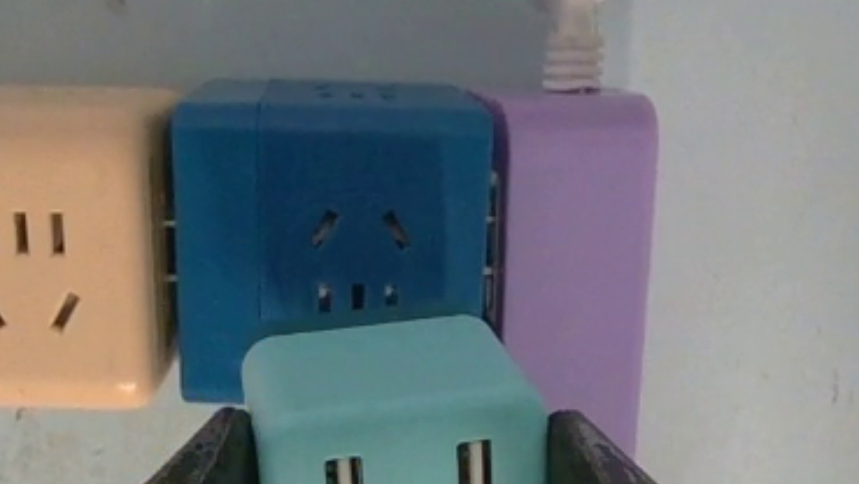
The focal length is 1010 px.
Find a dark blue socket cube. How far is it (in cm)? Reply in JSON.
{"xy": [329, 168], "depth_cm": 18.4}
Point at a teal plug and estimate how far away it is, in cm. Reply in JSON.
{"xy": [396, 410], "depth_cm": 13.5}
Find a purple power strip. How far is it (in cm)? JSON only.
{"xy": [576, 138], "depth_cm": 19.6}
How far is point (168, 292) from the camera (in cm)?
19.6
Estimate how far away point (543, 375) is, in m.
0.209
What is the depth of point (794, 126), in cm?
25.2
